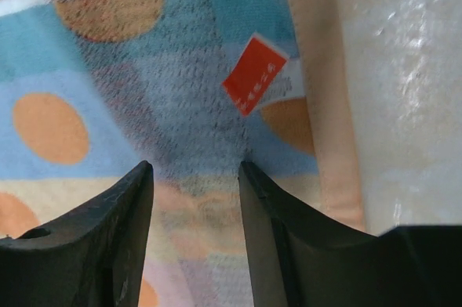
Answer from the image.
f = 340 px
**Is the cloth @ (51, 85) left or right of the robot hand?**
left

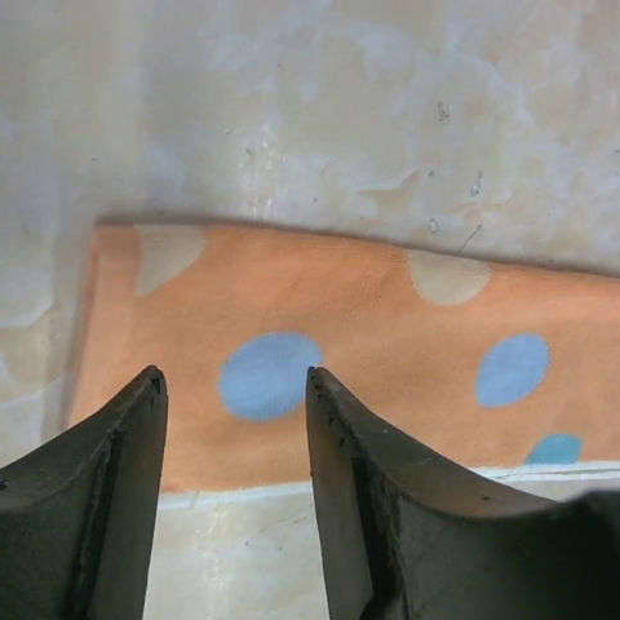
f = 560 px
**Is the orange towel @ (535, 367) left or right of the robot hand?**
right

